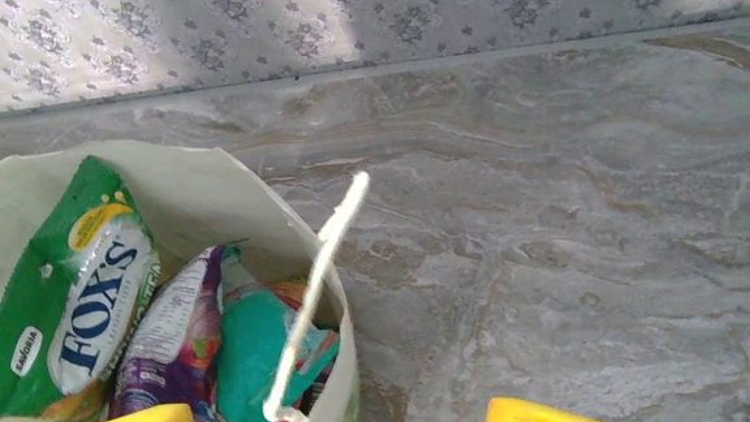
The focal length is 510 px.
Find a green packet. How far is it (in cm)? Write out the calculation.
Location: (77, 295)
Edges: (23, 414), (125, 189)
Size in the image = √((125 − 23)² + (414 − 189)²) = 247 px
True size ≈ 11.5 cm
Distance = focal length × true size ÷ size in the image = 510 × 11.5 ÷ 247 = 23.7 cm
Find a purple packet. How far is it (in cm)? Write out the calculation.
Location: (169, 364)
Edges: (122, 361), (215, 362)
Size in the image = √((215 − 122)² + (362 − 361)²) = 93 px
True size ≈ 4.8 cm
Distance = focal length × true size ÷ size in the image = 510 × 4.8 ÷ 93 = 26.3 cm
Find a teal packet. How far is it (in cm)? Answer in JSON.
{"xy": [257, 323], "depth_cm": 30.5}
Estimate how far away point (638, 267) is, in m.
0.406
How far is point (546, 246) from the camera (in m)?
0.432
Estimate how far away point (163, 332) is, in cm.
26.7
